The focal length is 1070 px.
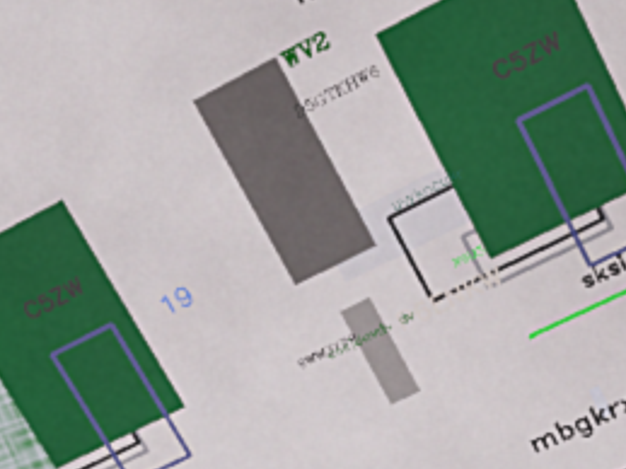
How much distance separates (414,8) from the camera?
0.846 ft

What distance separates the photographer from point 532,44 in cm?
26.2

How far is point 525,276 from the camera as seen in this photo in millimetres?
279

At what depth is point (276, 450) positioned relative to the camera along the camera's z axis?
0.957 feet

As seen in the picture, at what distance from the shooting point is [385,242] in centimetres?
27.5

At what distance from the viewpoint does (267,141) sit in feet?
0.873

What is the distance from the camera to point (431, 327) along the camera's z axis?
28.3 cm
